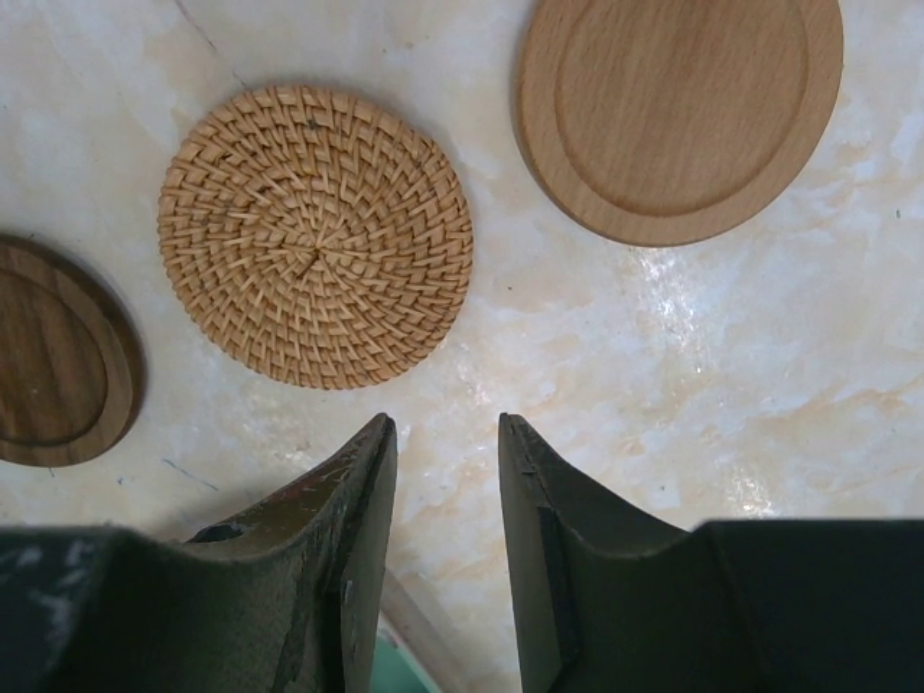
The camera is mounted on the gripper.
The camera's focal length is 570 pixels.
Please identify which of the rattan coaster seen at x=315, y=223 and the brown coaster seen at x=672, y=114 is closest to the gripper fingertips. Reply in plain English. closer: the rattan coaster
